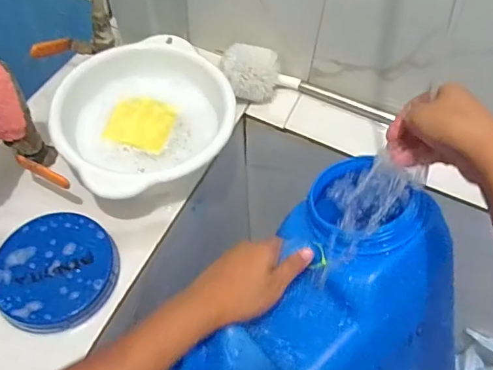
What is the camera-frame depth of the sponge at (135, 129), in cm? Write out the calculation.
Opposite edges: (110, 113), (171, 133)
Actual span across the line of sight ≈ 7.9 cm
Span in pixels = √((171 − 110)² + (133 − 113)²) = 64 px
Focal length ≈ 470 px
Distance = focal length × actual span / span in pixels = 470 × 7.9 / 64 = 58.0 cm
